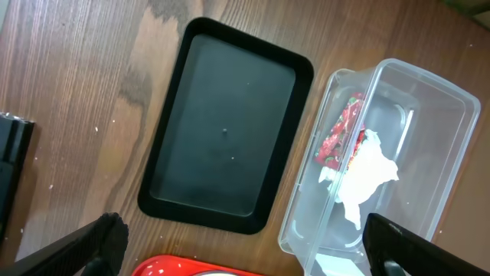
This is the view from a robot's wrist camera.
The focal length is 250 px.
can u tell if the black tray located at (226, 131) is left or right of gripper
left

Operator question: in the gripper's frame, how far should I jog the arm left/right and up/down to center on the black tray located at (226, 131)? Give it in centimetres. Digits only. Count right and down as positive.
(-3.0, 8.4)

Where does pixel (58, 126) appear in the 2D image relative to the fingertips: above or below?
above

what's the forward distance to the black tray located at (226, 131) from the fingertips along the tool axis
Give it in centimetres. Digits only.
27.0

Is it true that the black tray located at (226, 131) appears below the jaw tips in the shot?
no

